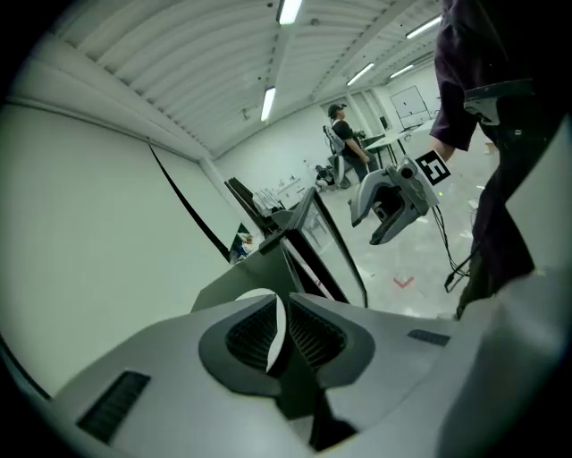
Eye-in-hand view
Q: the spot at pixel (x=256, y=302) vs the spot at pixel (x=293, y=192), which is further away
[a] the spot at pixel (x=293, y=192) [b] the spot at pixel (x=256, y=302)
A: a
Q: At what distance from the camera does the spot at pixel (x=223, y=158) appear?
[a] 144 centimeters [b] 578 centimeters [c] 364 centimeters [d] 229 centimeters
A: c
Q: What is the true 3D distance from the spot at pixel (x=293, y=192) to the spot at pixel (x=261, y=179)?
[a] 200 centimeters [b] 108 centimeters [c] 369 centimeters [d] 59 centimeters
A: b
